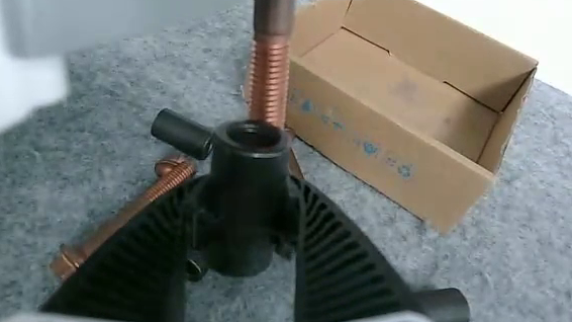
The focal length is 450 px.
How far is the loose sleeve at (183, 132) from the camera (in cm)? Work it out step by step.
Real size: about 1.8 cm
Opposite edges: (176, 149), (190, 119)
Size in the image = sqrt((190 - 176)^2 + (149 - 119)^2) = 33 px
Depth = focal length * real size / size in the image = 450 * 1.8 / 33 = 24.5 cm
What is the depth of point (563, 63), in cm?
40.6
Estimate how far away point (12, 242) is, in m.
0.20
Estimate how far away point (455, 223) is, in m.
0.25
